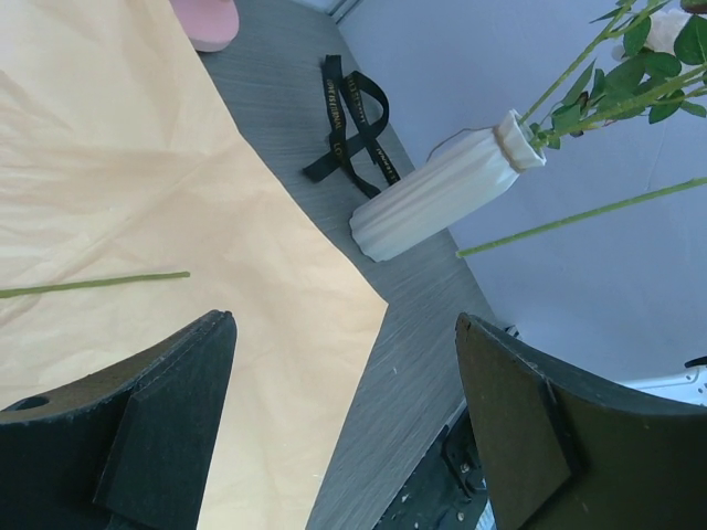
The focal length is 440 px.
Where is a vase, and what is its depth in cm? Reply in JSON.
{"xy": [484, 162], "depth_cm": 46.2}
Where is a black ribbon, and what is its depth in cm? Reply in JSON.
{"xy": [349, 85], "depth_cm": 73.1}
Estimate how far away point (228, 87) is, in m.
0.514
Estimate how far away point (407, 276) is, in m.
0.632
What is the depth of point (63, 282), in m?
0.293
